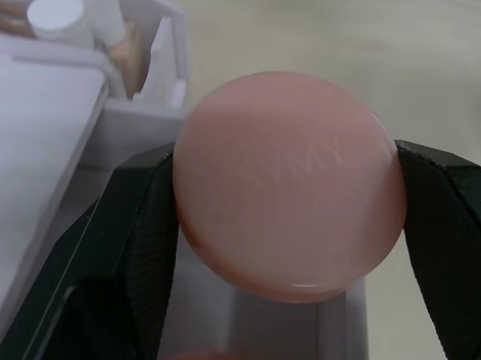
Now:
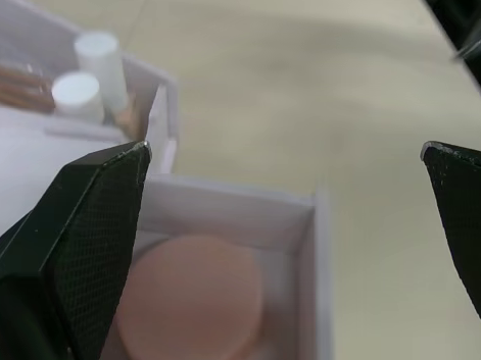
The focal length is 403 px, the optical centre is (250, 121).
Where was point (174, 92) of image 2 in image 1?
[180, 24]
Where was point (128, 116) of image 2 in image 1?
[125, 50]
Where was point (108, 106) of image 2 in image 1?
[100, 37]
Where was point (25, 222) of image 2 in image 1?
on the gripper
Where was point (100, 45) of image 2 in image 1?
out of view
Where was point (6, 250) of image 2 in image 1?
on the gripper
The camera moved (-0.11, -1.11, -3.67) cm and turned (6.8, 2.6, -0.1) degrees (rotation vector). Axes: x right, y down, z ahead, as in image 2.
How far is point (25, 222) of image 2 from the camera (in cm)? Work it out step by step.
Same point in image 1: it moves with the camera, so can't triangulate
Depth by eye ≈ 6.2 cm
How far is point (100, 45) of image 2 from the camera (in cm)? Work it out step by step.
Same point in image 1: out of view, so can't triangulate
Depth by eye ≈ 24.1 cm
